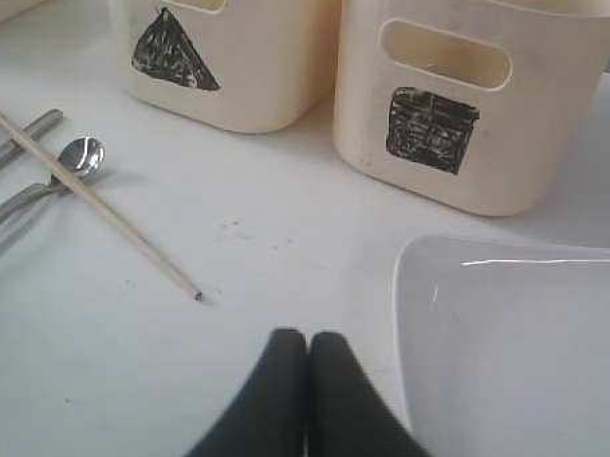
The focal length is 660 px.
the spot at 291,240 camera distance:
40.1 centimetres
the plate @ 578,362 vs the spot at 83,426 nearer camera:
the spot at 83,426
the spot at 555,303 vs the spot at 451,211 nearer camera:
the spot at 555,303
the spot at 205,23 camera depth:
43.6 centimetres
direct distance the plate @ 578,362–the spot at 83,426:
24.1 centimetres
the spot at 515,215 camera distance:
44.1 centimetres
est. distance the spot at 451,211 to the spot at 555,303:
9.4 centimetres
